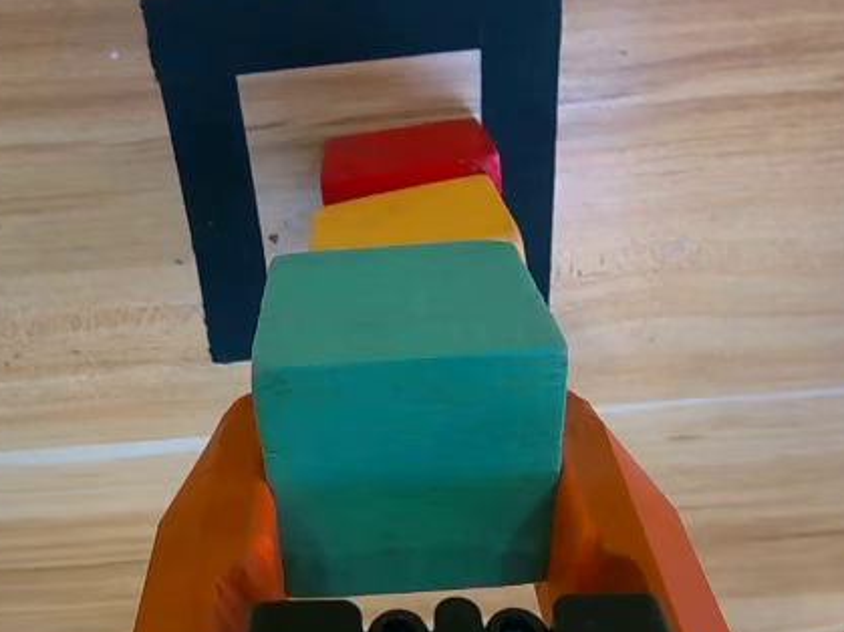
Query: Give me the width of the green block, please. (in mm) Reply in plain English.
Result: For the green block, the width is 39 mm.
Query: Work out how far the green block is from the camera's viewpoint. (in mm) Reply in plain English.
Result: The z-distance from the camera to the green block is 98 mm.
